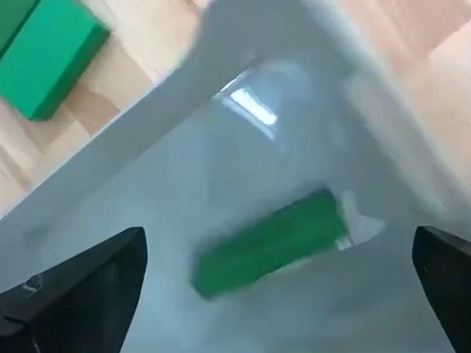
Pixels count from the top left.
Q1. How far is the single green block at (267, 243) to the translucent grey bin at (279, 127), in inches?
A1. 2.2 inches

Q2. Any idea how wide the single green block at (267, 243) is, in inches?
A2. 1.0 inches

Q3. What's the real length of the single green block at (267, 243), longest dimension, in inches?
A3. 3.1 inches

